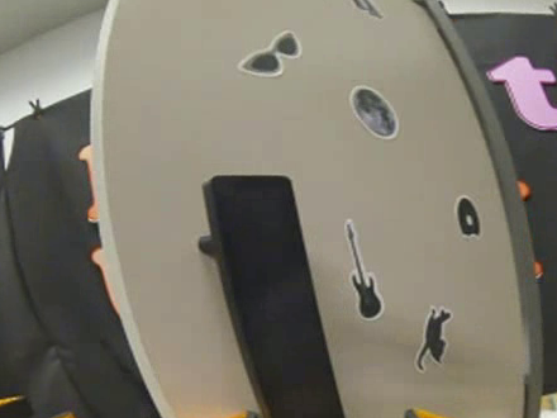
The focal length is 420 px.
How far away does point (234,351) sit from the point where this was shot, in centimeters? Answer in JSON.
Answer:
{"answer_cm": 15.4}
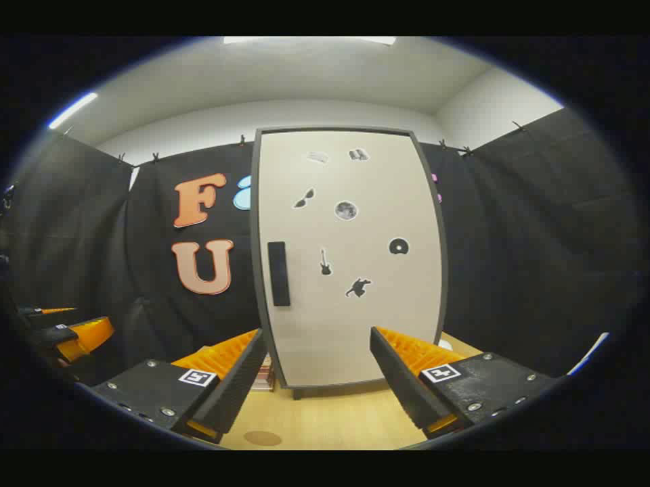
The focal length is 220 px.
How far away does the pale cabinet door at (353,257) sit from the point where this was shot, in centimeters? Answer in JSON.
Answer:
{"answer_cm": 41.5}
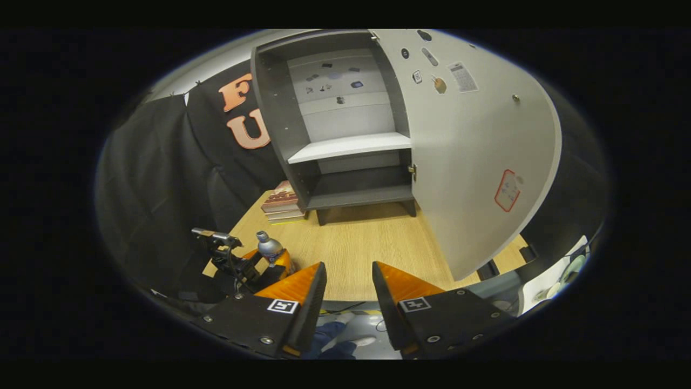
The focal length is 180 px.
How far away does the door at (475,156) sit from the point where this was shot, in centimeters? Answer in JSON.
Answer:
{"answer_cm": 19.3}
